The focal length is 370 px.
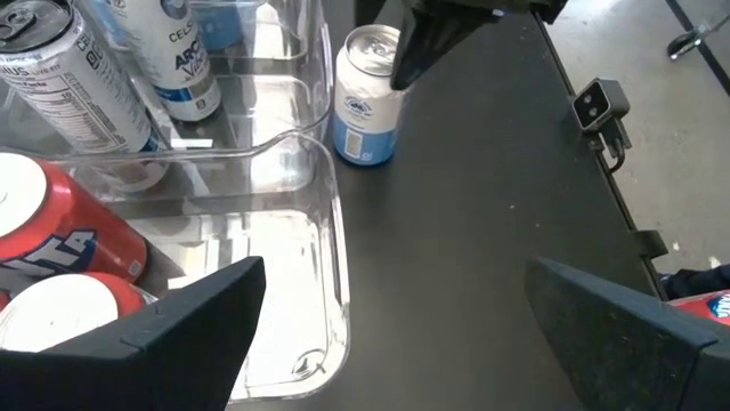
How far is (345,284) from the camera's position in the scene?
0.737 ft

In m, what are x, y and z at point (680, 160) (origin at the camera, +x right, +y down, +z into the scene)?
(1.424, -0.225, 1.666)

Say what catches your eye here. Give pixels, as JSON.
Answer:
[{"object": "clear bins", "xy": [275, 230]}]

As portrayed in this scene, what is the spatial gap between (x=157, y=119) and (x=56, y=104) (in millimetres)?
145

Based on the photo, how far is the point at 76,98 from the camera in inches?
9.00

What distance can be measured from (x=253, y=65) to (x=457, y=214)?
0.913 feet

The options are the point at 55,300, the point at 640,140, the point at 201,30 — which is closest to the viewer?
the point at 55,300

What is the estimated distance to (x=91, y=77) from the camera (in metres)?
0.228

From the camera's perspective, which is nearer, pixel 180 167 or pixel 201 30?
pixel 180 167

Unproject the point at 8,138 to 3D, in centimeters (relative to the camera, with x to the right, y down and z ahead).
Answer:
(-27.2, -5.4, 27.7)

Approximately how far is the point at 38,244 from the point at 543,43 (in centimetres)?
55.6

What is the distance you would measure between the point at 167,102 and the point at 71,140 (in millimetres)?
98

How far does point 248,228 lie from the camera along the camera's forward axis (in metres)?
0.332

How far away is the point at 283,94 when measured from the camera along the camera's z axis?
402mm

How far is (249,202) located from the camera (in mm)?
343

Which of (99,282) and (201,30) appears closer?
(99,282)

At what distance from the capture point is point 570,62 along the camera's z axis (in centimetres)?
187.7

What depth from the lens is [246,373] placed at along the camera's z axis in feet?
0.926
